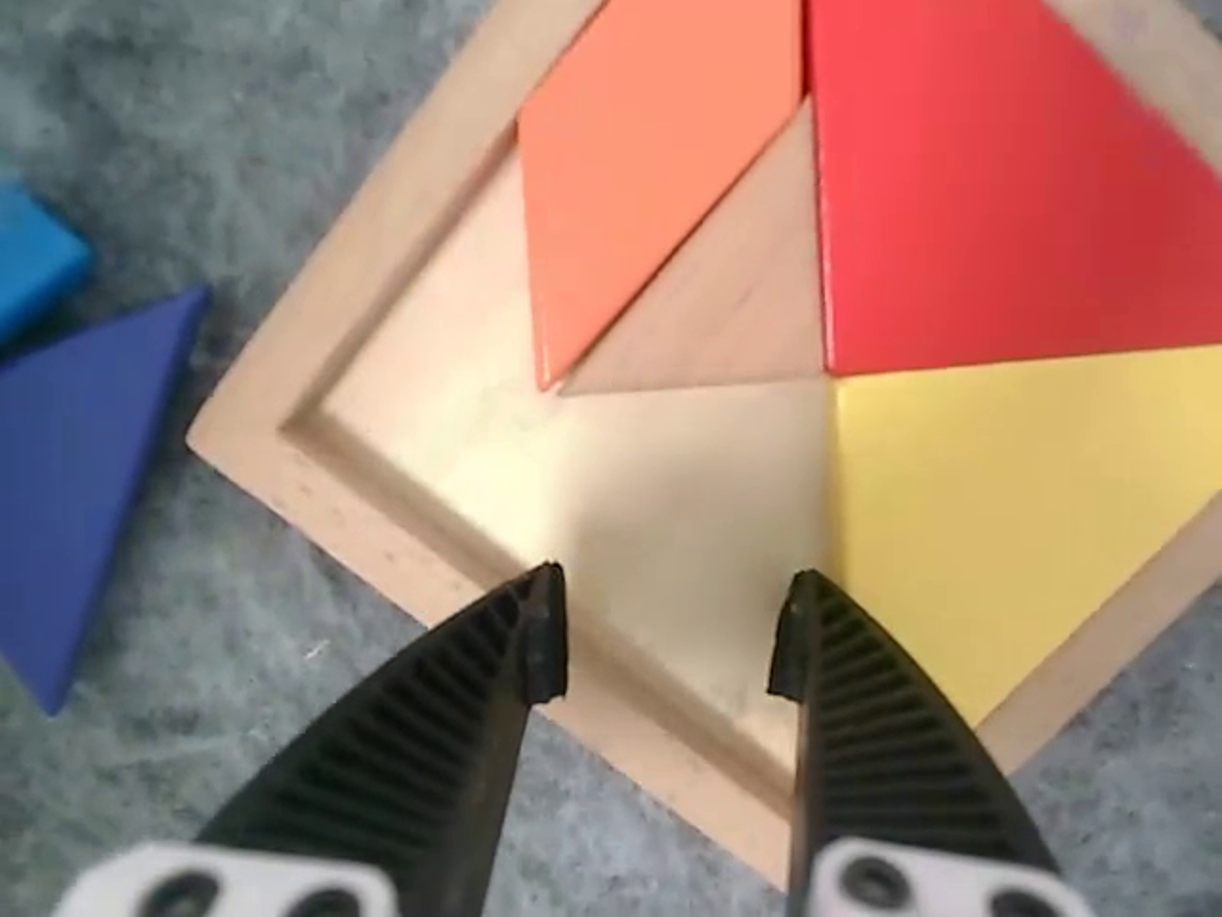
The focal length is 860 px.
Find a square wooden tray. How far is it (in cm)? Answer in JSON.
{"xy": [270, 430], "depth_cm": 12.1}
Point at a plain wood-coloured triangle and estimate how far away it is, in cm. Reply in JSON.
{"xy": [737, 304], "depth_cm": 11.9}
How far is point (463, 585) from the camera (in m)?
0.126
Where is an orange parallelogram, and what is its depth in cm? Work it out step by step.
Location: (661, 155)
Edge pixels: (543, 82), (700, 220)
Apparent size = √((700 - 543)² + (220 - 82)²) = 209 px
Actual size ≈ 2.7 cm
Depth = focal length · actual size / apparent size = 860 · 2.7 / 209 = 11.1 cm
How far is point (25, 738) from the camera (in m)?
0.138
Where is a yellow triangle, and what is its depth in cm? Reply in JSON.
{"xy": [1012, 497], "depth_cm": 12.2}
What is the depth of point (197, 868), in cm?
7.2
